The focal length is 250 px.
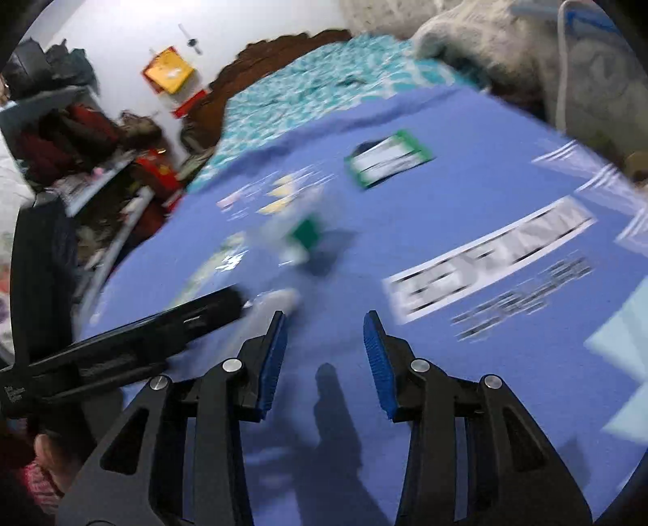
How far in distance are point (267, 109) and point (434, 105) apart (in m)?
1.098

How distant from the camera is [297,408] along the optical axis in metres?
0.136

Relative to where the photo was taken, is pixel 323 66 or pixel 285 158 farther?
pixel 323 66

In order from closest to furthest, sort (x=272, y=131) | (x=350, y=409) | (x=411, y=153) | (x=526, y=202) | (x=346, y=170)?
1. (x=350, y=409)
2. (x=526, y=202)
3. (x=411, y=153)
4. (x=346, y=170)
5. (x=272, y=131)

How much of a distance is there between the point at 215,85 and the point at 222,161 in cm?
153.4

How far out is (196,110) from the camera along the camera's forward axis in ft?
5.465

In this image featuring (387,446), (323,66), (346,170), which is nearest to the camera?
(387,446)

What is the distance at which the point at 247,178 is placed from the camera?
488 mm

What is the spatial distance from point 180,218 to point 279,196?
0.350 metres

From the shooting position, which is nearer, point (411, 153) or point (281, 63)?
point (411, 153)

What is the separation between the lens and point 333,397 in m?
0.132

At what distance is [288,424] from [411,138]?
300 millimetres

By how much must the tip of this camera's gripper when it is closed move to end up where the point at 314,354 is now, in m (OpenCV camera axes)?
(-0.007, 0.026, 0.028)

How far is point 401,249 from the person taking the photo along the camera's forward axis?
0.604 feet

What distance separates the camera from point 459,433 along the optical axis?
0.091 metres

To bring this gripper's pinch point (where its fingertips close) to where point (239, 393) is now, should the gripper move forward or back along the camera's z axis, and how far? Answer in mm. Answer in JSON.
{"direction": "back", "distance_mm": 64}

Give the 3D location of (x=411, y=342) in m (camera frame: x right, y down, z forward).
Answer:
(0.051, 0.048, 0.134)

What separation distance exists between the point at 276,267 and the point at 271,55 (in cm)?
219.5

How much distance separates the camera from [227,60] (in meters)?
1.504

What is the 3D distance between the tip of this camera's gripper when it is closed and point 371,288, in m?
0.057

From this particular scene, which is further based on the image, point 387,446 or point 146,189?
point 146,189

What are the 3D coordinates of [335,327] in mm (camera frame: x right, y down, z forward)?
(8, 46, 165)

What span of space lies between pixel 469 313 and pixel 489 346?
25 millimetres

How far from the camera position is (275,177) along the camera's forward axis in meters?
0.417

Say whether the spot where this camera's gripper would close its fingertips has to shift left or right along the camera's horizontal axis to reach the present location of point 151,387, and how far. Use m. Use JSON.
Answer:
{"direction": "left", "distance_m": 0.057}

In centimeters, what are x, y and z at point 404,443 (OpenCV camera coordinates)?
(4.1, 9.4, 9.7)

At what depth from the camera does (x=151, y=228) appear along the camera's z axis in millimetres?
1618
